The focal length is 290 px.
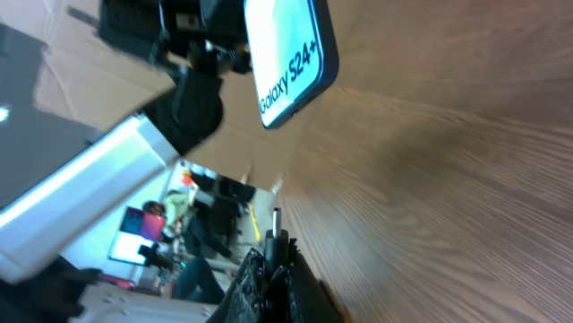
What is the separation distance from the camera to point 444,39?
0.487 meters

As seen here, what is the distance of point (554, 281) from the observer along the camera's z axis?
0.836 feet

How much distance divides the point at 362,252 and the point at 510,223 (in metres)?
0.225

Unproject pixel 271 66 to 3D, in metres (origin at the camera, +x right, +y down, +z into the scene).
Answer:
(-0.006, -0.046, 0.144)

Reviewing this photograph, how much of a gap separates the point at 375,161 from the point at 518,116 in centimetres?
23.2

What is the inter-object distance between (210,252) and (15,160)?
2.112 metres

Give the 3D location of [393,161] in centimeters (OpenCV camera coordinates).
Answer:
(18.4, 0.2, 49.1)

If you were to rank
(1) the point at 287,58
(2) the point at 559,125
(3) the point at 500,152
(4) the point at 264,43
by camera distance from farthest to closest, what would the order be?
(3) the point at 500,152
(2) the point at 559,125
(4) the point at 264,43
(1) the point at 287,58

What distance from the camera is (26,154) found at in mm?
2815

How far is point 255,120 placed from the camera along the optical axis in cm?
84.9

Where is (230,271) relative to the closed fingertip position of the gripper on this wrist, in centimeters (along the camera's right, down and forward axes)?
(-53.4, 106.8, 278.9)

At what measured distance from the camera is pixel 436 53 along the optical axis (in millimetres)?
493

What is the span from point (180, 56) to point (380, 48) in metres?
0.522

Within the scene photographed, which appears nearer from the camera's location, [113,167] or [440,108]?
[113,167]

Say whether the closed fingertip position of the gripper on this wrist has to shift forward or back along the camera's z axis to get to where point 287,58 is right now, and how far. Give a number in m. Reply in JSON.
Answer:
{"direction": "forward", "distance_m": 0.030}

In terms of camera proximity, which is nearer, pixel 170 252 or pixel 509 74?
pixel 509 74

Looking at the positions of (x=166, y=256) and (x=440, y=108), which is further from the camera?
(x=166, y=256)

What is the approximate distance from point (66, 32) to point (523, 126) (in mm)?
874

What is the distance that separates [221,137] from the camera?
836mm

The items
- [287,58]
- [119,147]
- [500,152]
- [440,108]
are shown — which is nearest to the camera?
[287,58]

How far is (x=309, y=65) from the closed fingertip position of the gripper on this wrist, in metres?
0.072

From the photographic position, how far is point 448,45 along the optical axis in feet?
1.554

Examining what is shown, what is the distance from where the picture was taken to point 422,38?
1.777 ft

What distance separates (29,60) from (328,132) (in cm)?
321.8

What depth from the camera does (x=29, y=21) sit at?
2.095 ft

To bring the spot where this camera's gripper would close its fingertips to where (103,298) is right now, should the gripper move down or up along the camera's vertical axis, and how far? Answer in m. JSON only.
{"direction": "down", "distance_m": 0.106}

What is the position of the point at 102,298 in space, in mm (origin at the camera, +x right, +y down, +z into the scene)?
(-186, 141, 295)
